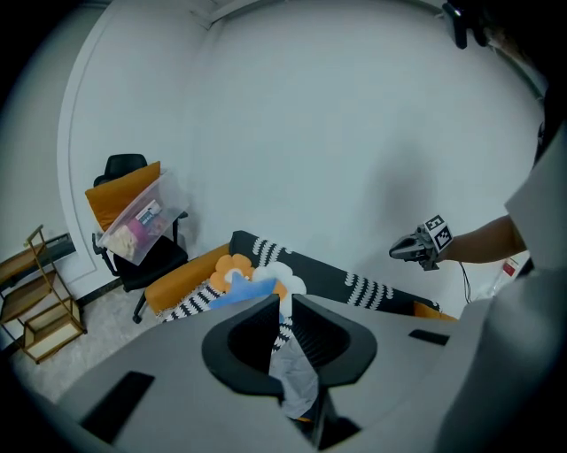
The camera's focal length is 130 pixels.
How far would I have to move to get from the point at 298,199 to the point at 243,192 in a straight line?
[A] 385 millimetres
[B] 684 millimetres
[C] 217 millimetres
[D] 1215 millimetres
A

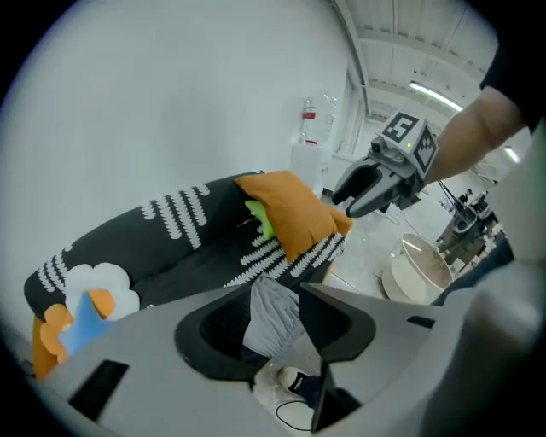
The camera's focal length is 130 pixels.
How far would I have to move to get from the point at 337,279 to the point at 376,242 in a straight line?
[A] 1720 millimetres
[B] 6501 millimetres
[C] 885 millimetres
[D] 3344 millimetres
C

